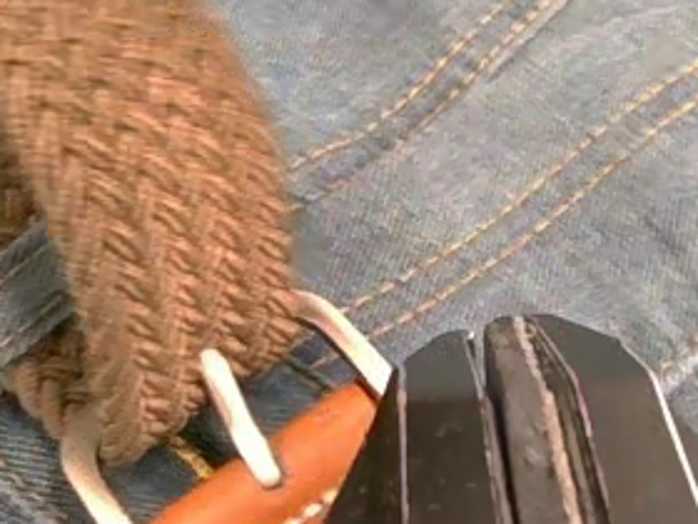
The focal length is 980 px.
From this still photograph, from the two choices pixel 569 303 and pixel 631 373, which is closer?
pixel 631 373

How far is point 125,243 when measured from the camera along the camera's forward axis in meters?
0.11

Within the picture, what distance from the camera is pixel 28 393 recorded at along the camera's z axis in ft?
0.43

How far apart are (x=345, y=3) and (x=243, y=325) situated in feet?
0.34

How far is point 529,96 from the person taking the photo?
0.627 ft

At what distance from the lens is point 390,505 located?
66 mm

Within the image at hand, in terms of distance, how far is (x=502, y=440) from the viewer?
0.231 ft

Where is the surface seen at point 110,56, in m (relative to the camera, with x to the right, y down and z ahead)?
(-0.026, -0.022, 0.110)

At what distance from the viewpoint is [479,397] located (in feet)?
0.24

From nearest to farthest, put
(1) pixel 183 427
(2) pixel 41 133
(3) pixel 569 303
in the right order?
(2) pixel 41 133 < (1) pixel 183 427 < (3) pixel 569 303

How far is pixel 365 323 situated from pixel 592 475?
9.3 centimetres

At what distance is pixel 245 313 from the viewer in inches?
4.65

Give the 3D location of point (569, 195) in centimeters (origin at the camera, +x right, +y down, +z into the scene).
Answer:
(4.0, -1.2, 17.7)

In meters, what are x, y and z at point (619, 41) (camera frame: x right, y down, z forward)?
(0.055, -0.045, 0.200)

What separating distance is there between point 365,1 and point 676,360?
96mm

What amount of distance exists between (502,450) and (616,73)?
142mm

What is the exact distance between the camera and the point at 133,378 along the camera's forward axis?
11.1cm

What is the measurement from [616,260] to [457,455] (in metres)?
0.11

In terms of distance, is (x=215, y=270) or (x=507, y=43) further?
(x=507, y=43)

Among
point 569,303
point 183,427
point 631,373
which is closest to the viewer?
point 631,373

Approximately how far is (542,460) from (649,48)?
0.15 m

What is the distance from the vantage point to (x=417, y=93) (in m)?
0.19

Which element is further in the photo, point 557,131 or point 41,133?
point 557,131
